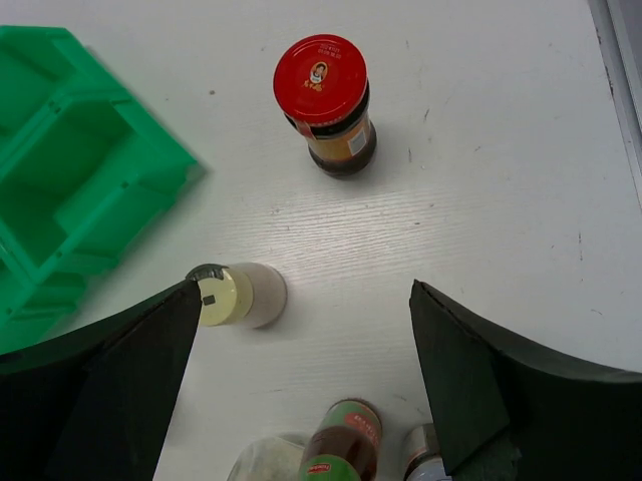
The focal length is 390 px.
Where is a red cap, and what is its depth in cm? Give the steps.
Position in the image: (319, 75)
Opposite edges: (286, 113), (353, 46)
Apparent size = √((353 - 286)² + (113 - 46)²) = 95 px
Actual size ≈ 6.4 cm
Distance = focal length × actual size / apparent size = 390 × 6.4 / 95 = 26.3 cm
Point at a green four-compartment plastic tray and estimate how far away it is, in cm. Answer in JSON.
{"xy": [92, 167], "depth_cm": 44.8}
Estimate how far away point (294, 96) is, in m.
0.27
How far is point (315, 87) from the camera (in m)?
0.27
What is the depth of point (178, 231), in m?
0.42
